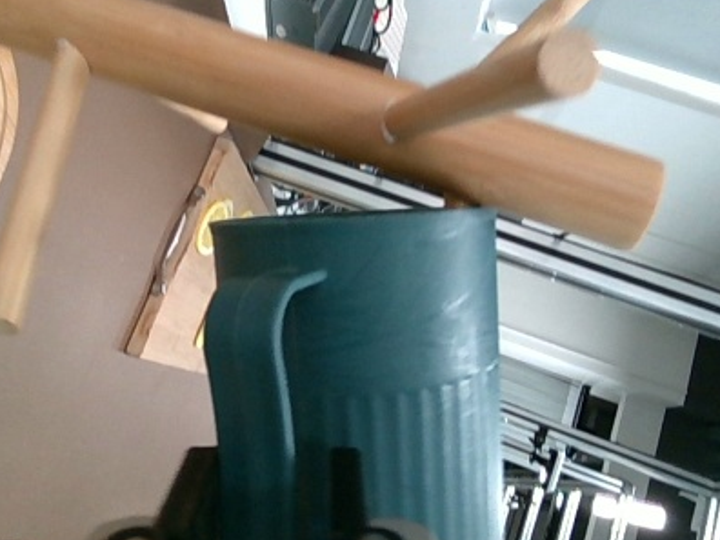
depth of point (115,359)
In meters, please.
around 0.654 m
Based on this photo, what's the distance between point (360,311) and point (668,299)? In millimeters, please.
around 738 mm
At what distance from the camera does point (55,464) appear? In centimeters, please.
around 60.6 cm
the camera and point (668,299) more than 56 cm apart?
yes
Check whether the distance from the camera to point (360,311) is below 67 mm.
no
